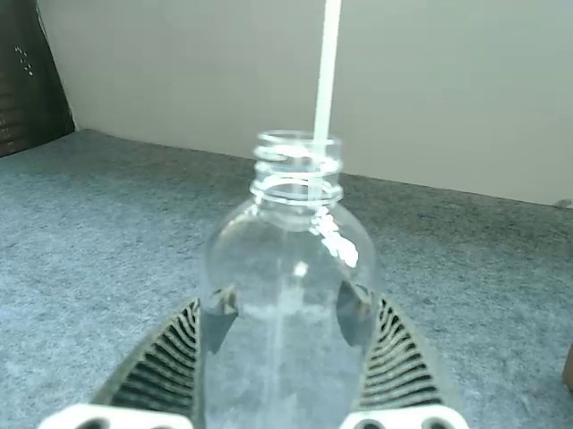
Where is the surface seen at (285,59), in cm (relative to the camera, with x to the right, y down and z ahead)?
(-1.4, -17.7, 46.0)

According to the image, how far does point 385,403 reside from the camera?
0.109 meters

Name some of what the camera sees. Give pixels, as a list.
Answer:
- bottle (286, 246)
- tube (327, 72)

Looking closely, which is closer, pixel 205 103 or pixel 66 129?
pixel 205 103

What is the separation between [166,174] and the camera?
0.516m

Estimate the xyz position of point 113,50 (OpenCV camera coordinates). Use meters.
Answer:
(-0.264, -0.237, 0.583)

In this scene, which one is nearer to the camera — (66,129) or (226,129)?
(226,129)

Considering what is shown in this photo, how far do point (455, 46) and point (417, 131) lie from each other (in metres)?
0.088

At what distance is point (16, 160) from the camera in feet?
1.935

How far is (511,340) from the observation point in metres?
0.255

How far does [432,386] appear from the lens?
0.339 feet

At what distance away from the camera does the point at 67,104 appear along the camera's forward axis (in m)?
0.686

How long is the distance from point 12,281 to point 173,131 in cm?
32.5

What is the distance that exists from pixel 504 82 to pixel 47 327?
1.389 ft

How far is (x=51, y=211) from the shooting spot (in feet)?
1.460

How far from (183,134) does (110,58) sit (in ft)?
0.505

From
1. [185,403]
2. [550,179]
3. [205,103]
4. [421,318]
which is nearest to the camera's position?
[185,403]

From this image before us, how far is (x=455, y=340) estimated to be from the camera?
10.14 inches
